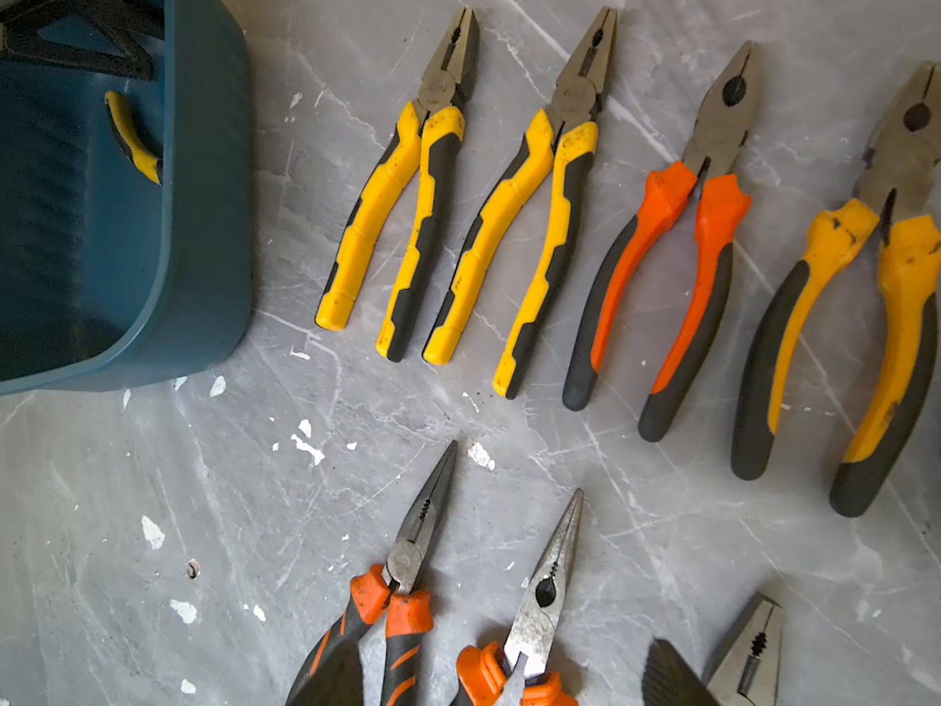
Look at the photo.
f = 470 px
Q: Before grasping, in my camera's picture, do I need to go up or down to point straight at the orange-handled plier at (486, 667)?
A: down
Q: Before grasping, in my camera's picture, do I need to go up or down to point straight at the orange-handled pliers at (726, 115)?
A: up
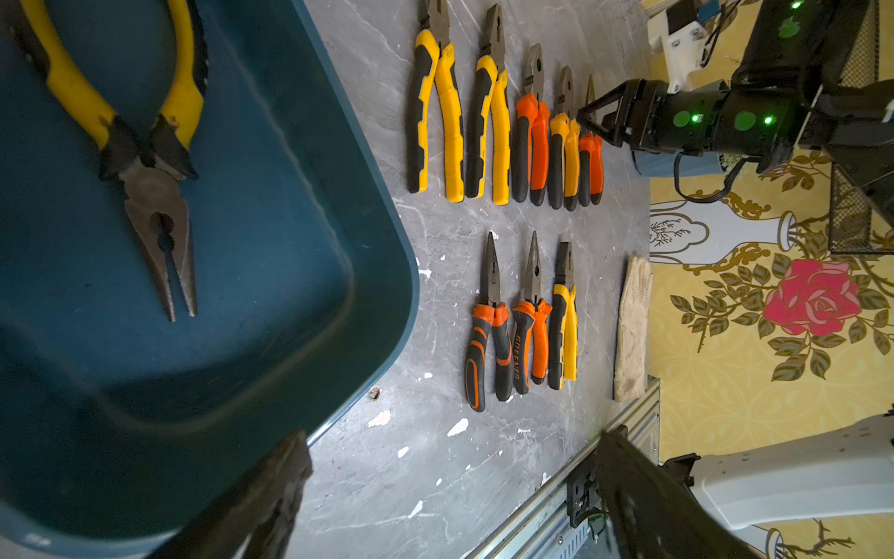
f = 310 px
Q: Before grasping, in my camera's picture, do I need to go up or down to point straight at the yellow-and-black pliers at (491, 76)?
A: up
Q: Before grasping, in my camera's picture, do I need to go up or down to point straight at the yellow handle at (498, 103)?
A: up
